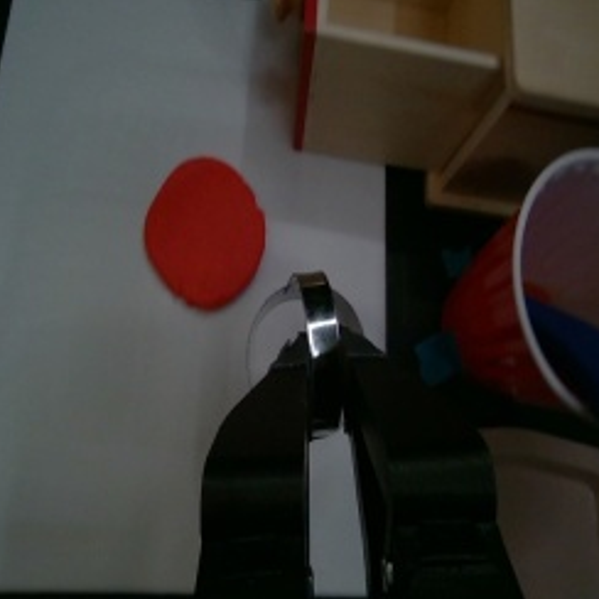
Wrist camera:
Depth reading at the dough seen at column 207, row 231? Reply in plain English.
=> Depth: 17.4 centimetres.
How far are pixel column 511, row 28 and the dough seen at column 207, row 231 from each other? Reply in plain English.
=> Estimated: 13.1 centimetres.
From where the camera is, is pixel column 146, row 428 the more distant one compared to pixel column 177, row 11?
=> No.
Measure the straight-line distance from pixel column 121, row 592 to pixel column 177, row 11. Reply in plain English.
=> Straight line: 20.7 centimetres.
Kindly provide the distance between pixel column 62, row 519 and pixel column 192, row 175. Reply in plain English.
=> Roughly 12.1 centimetres.
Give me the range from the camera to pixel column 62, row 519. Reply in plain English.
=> Its depth is about 15.1 centimetres.
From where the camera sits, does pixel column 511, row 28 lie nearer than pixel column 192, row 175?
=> Yes.
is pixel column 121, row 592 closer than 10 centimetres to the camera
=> No.
